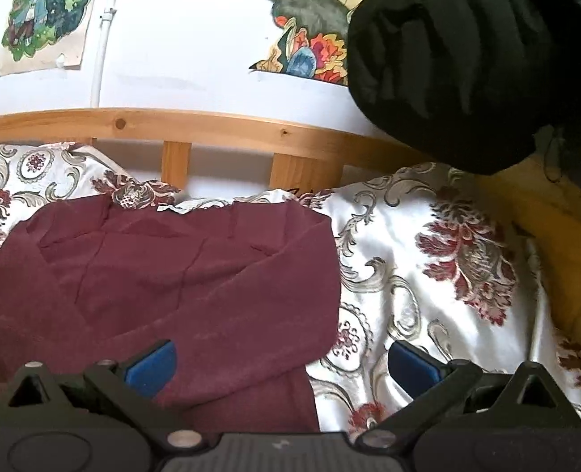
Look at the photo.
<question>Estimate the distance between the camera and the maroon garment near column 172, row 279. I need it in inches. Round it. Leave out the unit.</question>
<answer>13</answer>
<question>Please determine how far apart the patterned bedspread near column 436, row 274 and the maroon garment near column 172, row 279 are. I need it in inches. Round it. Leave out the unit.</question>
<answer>11</answer>
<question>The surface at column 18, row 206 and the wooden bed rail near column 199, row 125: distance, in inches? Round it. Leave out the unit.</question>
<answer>13</answer>
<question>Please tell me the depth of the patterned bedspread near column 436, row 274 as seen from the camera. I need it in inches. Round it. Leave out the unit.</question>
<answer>13</answer>
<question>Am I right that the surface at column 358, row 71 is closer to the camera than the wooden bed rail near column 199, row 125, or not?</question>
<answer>yes</answer>
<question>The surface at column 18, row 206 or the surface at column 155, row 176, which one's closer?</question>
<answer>surface at column 18, row 206</answer>
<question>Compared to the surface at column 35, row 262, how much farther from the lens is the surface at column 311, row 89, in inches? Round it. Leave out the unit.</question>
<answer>10</answer>
